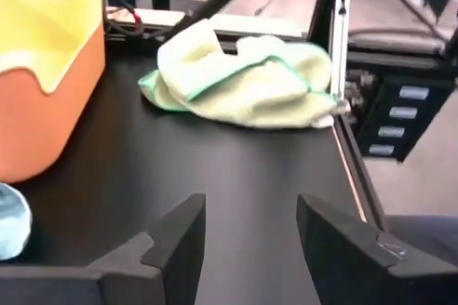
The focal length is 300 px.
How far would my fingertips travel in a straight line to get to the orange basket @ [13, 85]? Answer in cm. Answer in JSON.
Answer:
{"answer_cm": 20.5}
